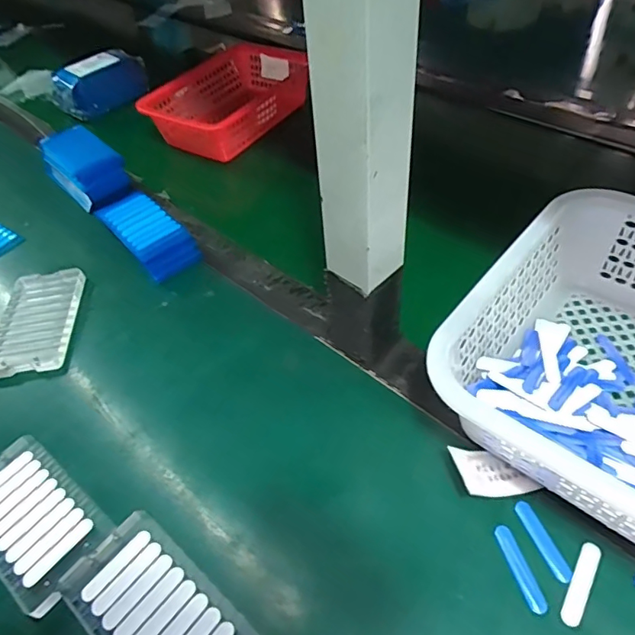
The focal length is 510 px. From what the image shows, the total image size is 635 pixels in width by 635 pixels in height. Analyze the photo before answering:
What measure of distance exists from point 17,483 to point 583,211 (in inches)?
19.37

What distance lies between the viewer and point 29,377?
0.459 metres

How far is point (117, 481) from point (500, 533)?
10.70 inches

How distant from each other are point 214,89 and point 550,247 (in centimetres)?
56.6

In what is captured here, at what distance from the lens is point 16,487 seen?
1.222 ft

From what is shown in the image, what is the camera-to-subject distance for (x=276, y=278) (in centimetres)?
50.8

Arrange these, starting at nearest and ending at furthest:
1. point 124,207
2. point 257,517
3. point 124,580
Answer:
point 124,580 → point 257,517 → point 124,207

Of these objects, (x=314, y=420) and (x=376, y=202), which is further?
(x=314, y=420)

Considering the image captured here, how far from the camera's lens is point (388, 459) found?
37.6 cm

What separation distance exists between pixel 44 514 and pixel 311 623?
20.1 centimetres

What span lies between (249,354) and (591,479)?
0.909 ft

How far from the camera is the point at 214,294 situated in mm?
497

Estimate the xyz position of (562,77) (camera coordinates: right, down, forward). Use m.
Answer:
(0.639, -0.627, 1.328)

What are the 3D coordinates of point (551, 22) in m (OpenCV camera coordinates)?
(0.578, -0.728, 1.256)

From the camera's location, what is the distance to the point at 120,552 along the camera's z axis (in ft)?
1.102

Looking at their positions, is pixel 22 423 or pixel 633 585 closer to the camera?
pixel 633 585

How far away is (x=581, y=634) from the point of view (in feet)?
0.954

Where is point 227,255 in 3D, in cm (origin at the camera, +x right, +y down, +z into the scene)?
(-9.5, -6.5, 53.6)

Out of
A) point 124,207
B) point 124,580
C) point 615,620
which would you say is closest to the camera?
point 615,620

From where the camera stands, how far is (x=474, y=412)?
1.080ft

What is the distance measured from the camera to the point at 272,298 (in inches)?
19.31

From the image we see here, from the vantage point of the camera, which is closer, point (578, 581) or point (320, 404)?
point (578, 581)

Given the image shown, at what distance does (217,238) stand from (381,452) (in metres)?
0.305
